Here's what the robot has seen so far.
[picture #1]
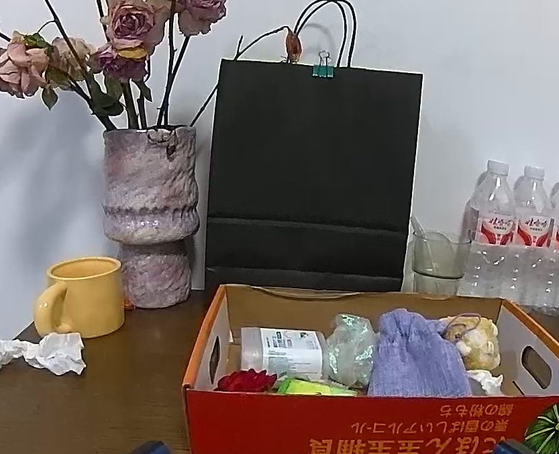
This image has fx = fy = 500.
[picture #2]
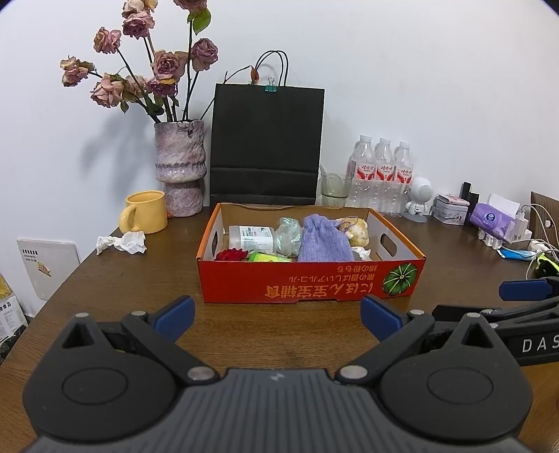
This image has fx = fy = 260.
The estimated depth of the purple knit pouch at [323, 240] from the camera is 44cm.
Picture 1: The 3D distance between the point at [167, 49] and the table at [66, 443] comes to 56cm.
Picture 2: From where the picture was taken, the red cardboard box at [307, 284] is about 34cm away.
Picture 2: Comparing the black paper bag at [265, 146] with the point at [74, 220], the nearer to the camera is the black paper bag at [265, 146].
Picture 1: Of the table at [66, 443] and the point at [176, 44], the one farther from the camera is the point at [176, 44].
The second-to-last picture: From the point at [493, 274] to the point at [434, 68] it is 32cm.
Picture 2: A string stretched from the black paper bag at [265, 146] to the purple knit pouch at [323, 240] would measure 27cm.
